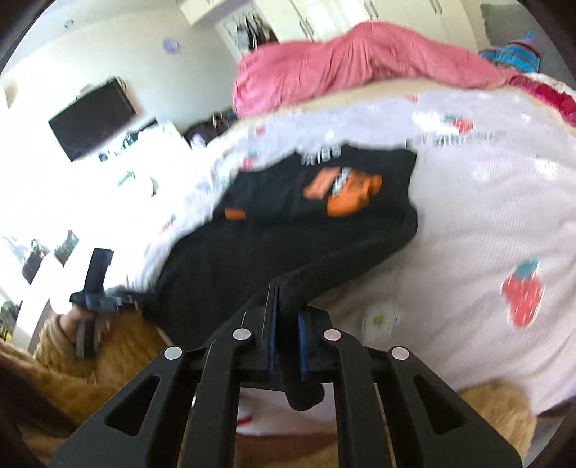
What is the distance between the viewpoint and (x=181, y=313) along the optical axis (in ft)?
0.987

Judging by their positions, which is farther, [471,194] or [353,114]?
[353,114]

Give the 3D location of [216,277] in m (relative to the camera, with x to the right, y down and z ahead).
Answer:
(-0.103, 0.061, 0.312)

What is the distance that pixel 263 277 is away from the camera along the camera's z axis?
0.275m

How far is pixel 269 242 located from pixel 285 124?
60.7cm

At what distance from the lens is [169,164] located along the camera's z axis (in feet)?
5.304

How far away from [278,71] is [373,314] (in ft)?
4.565

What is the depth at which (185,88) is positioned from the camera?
6.501 ft

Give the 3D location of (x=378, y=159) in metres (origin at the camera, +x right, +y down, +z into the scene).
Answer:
(0.163, -0.136, 0.350)

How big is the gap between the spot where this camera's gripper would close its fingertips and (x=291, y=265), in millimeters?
138

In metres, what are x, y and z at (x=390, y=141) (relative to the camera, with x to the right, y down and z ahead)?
(0.218, -0.200, 0.398)

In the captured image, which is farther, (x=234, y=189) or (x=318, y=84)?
(x=318, y=84)

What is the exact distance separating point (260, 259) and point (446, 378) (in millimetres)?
262

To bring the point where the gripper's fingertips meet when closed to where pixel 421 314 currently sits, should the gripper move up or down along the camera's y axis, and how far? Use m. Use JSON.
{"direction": "down", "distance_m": 0.032}

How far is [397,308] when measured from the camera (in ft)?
0.577

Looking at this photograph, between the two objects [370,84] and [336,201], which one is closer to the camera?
[336,201]

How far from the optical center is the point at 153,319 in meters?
0.338

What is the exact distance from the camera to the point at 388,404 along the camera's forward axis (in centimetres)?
4.8

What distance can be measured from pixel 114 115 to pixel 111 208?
89.4 centimetres

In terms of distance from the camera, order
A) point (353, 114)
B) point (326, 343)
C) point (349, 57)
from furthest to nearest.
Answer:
point (349, 57), point (353, 114), point (326, 343)

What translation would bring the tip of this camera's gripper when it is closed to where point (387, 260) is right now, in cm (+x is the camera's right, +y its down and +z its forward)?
(10.4, -1.2, 8.3)

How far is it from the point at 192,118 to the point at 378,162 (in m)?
2.455

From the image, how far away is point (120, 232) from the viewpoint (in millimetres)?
1267

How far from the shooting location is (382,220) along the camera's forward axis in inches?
10.06

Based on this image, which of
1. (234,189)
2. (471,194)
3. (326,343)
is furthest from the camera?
(234,189)

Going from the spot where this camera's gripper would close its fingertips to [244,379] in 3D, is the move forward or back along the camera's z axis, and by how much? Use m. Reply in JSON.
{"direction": "back", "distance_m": 0.069}

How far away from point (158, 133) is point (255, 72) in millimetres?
961
